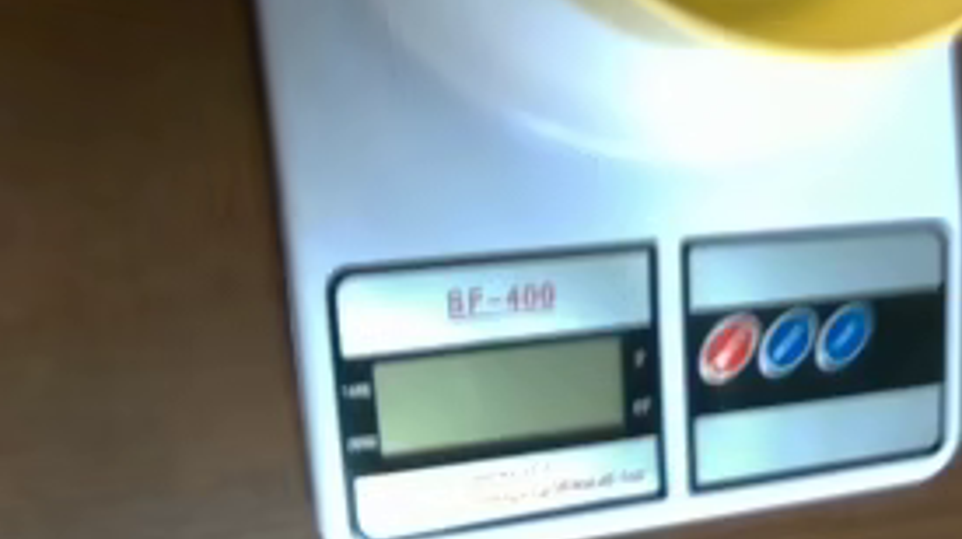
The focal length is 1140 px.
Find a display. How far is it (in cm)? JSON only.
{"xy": [522, 393], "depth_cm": 23.3}
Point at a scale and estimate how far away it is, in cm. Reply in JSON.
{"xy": [631, 225], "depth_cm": 23.6}
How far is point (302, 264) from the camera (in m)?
0.214
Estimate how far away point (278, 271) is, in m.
0.233
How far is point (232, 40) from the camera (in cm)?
22.8
